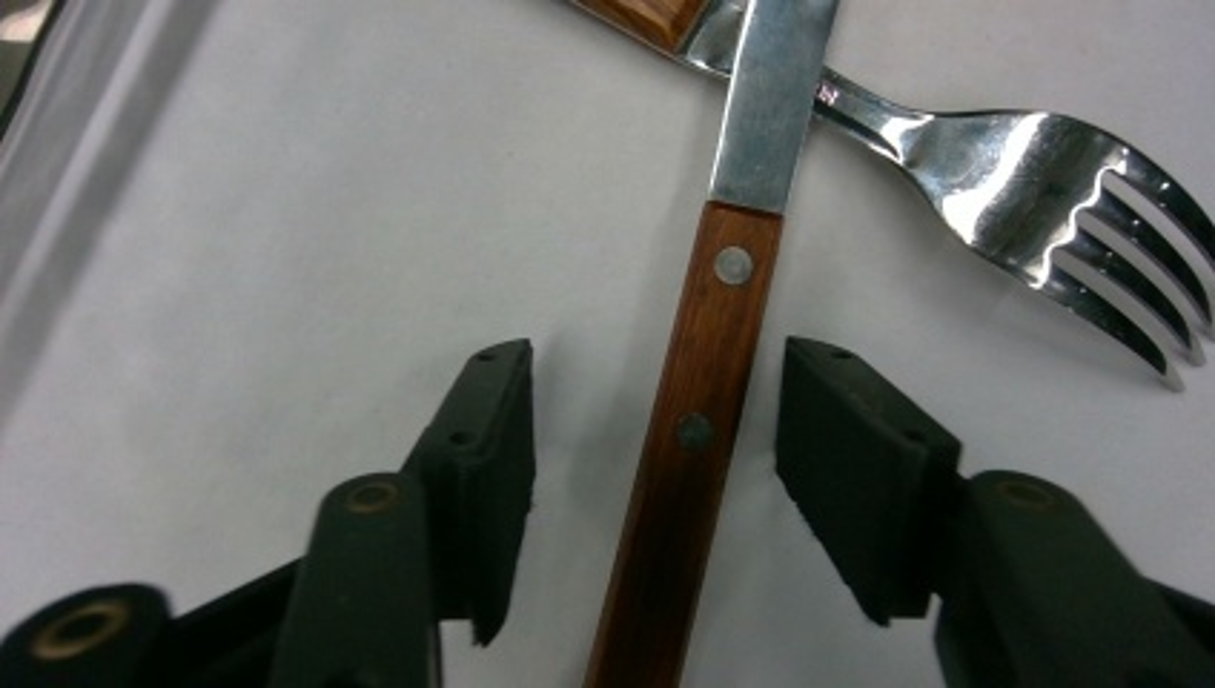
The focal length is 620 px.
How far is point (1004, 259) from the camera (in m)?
0.093
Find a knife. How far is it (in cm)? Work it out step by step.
Location: (643, 634)
Opposite edges: (671, 334), (752, 353)
Size in pixels = √((752 − 671)² + (353 − 334)²) = 83 px
Physical size ≈ 1.2 cm
Depth = focal length × physical size ÷ size in pixels = 620 × 1.2 ÷ 83 = 9.0 cm
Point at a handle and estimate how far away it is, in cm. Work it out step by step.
Location: (712, 351)
Opposite edges: (645, 441), (725, 462)
Size in pixels = √((725 − 645)² + (462 − 441)²) = 83 px
Physical size ≈ 1.2 cm
Depth = focal length × physical size ÷ size in pixels = 620 × 1.2 ÷ 83 = 9.0 cm
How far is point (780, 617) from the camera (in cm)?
11.4
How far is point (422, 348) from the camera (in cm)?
11.5
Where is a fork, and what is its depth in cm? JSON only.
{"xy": [1010, 167], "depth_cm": 9.3}
